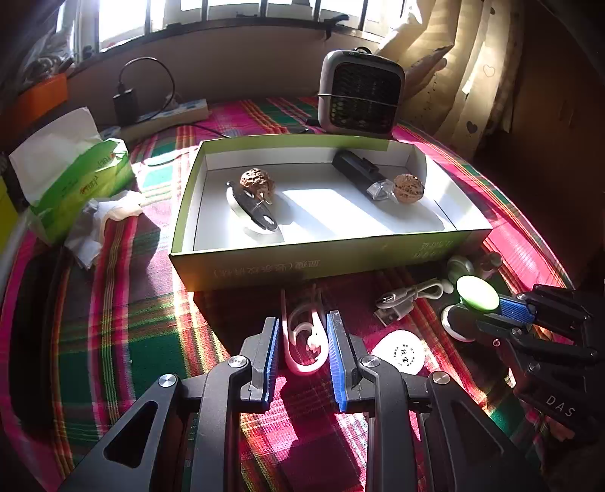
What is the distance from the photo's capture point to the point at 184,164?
0.22 m

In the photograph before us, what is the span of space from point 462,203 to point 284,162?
0.605 ft

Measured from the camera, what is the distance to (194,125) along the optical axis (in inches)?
12.12

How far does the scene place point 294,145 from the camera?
21.3 centimetres

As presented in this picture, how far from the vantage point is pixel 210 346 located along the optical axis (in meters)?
0.12

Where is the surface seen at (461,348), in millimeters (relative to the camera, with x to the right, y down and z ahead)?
(108, 62, 122)

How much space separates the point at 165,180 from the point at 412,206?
0.836 feet

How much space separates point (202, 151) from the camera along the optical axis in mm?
187

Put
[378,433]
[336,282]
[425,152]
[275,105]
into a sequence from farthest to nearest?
1. [275,105]
2. [425,152]
3. [336,282]
4. [378,433]

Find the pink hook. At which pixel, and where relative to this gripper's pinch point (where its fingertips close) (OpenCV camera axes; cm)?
(303, 341), offset (0.1, 1.0, -1.0)

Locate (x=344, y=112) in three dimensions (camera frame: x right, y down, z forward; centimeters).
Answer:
(5.7, -19.5, 26.8)

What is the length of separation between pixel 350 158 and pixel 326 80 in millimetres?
137

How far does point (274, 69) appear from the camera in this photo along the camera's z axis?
1.417 feet

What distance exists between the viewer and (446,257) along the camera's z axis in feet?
0.55

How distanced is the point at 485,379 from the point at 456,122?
910 mm

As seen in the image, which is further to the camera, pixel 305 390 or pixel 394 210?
pixel 394 210

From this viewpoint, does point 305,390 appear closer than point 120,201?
Yes

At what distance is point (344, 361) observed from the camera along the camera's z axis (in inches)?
3.06
